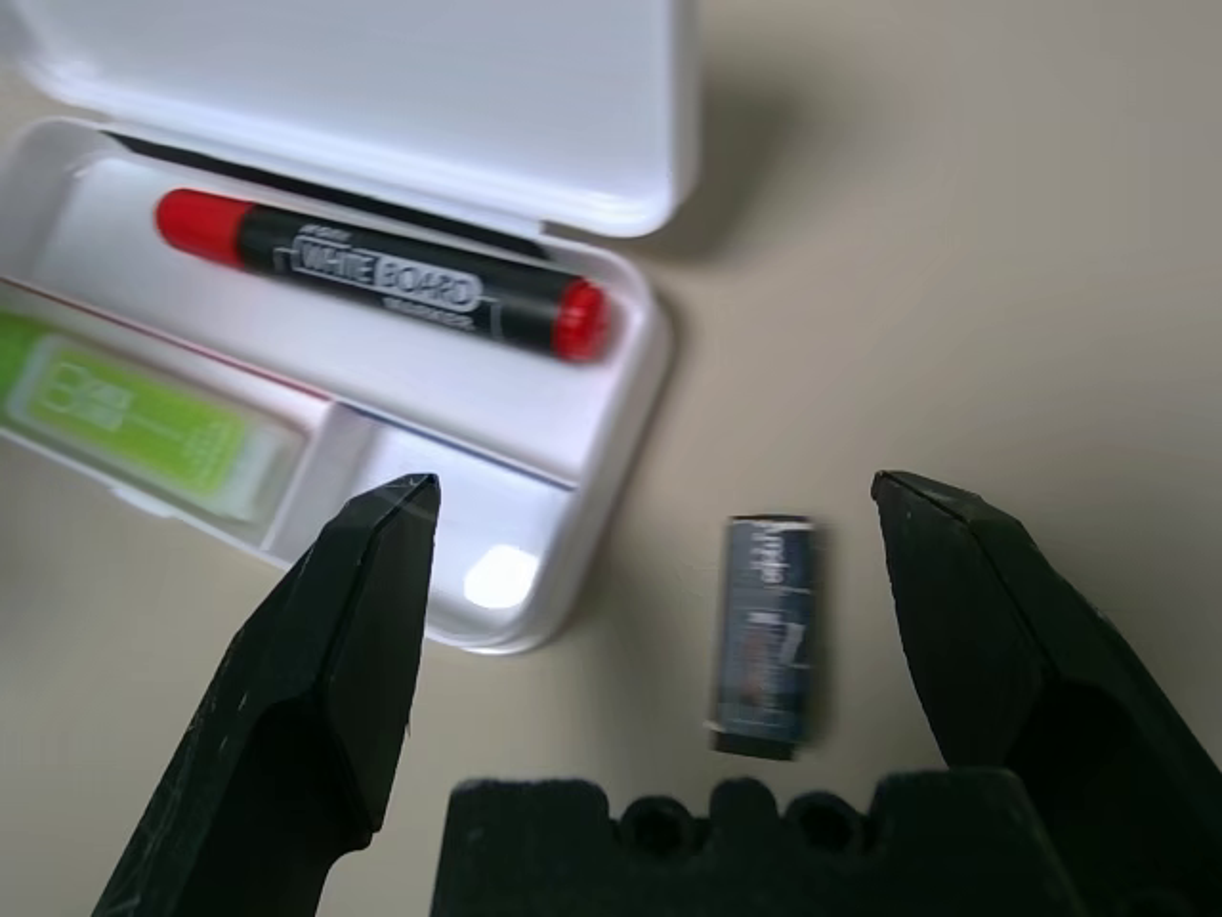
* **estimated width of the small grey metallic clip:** 0.018m
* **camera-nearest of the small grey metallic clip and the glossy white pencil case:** the small grey metallic clip
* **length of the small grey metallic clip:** 0.045m
